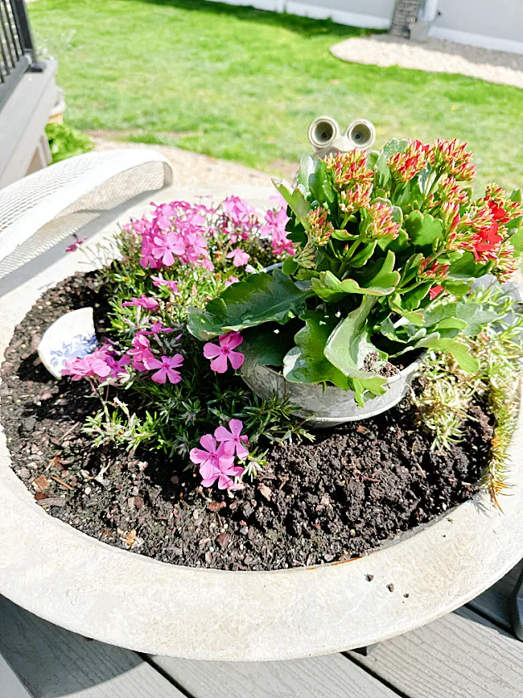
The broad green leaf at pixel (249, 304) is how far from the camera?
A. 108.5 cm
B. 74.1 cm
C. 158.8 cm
B.
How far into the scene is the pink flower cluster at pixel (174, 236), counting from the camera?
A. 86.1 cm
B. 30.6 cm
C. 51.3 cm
A.
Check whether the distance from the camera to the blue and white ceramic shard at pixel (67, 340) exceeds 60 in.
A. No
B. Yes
A.
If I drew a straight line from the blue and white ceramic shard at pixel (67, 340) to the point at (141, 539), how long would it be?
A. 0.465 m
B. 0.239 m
B.
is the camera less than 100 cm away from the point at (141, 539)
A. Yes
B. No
A.
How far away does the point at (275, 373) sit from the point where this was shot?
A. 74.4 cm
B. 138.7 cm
A.
